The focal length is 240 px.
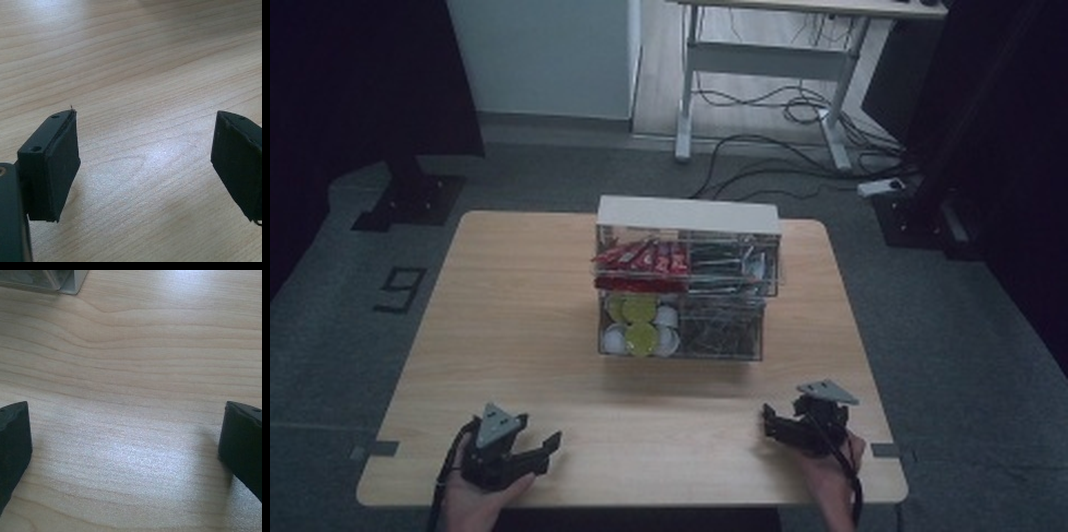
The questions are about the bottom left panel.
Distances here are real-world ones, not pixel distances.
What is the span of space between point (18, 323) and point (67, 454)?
8.5 cm

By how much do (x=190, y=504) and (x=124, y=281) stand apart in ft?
0.450

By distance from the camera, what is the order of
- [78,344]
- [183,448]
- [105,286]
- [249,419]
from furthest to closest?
[105,286], [78,344], [183,448], [249,419]

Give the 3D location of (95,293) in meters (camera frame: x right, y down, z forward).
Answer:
(-0.023, -0.069, 0.149)

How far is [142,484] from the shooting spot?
97mm

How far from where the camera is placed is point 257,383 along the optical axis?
127 mm

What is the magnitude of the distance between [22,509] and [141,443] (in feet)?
0.180

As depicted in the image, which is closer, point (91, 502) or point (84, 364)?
point (91, 502)

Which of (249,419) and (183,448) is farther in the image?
(183,448)

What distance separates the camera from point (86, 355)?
0.125 m

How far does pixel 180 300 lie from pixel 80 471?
0.389 ft

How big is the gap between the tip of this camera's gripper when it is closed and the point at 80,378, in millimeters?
29

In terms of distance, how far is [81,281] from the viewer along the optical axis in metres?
0.148

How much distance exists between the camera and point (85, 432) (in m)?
0.105

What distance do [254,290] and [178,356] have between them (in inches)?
3.10

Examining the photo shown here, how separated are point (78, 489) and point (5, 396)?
2.25 inches

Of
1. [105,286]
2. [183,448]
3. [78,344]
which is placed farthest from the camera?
[105,286]

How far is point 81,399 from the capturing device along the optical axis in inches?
4.44

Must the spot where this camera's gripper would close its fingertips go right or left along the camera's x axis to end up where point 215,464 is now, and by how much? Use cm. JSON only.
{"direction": "right", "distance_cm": 4.0}

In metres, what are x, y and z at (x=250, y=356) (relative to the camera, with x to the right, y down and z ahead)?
(0.064, -0.024, 0.135)

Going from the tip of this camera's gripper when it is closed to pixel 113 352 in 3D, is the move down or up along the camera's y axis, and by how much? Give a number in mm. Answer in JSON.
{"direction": "up", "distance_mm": 33}

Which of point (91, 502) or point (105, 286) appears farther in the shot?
point (105, 286)

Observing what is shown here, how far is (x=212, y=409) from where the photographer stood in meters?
0.118

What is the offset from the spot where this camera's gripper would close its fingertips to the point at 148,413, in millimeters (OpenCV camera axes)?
(12, -1, 0)

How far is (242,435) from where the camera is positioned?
81 millimetres

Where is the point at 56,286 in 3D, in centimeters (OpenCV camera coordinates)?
(-4.5, -6.9, 13.8)

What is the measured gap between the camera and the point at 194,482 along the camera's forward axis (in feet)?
0.330
